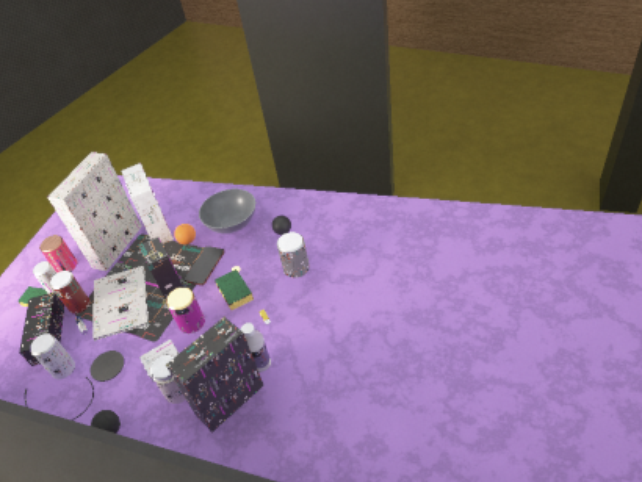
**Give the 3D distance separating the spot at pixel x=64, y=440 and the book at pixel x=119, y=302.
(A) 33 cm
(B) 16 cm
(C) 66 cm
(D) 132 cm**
C

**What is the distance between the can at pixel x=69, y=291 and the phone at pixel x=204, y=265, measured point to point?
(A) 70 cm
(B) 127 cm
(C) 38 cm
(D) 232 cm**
C

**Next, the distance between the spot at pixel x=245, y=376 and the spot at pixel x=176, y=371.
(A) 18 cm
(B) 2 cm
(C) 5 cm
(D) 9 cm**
A

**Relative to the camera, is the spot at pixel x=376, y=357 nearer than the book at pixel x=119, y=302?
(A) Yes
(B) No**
A

